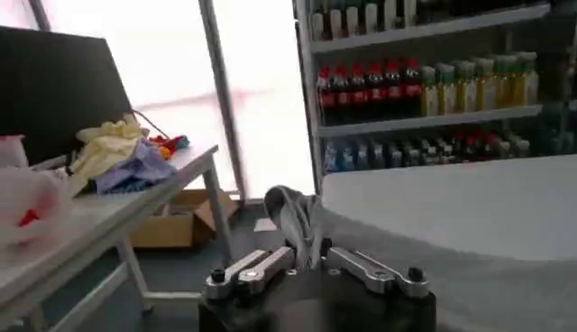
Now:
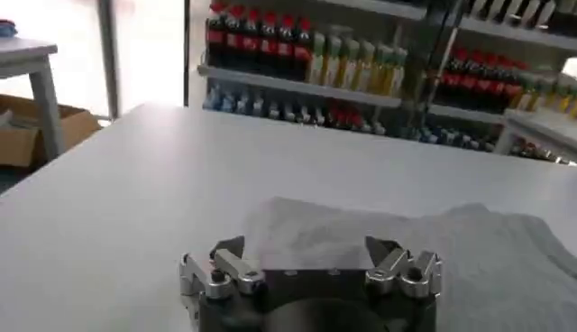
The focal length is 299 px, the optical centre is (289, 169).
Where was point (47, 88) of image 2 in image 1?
[215, 182]
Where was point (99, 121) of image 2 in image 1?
[230, 196]
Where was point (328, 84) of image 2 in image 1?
[449, 111]
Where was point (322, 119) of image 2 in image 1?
[449, 148]
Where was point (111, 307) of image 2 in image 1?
out of view
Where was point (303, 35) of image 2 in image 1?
[412, 73]
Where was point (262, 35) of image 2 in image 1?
[371, 85]
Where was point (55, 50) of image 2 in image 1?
[217, 149]
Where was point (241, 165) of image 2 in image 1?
[466, 218]
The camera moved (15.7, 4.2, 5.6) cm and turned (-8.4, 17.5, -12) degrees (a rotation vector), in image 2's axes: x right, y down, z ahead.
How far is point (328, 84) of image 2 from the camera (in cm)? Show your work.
Match in image 1: (449, 111)
Lens distortion: small
Without the rotation = (449, 111) rotated by (8.4, -17.5, 12) degrees = (361, 96)
Disparity in x = 361 - 328 = 33 px
Pixels from centre = 361 - 289 = 72 px
Depth = (focal length * move right - pixels from centre * move ahead) / disparity = (299 * 15.7 - 72 * 5.6) / 33 = (4694.3 - 403.2) / 33 = 4291.1 / 33 = 130.0 cm
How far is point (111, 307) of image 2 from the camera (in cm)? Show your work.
Match in image 1: out of view, so can't triangulate
Depth: about 19.1 cm
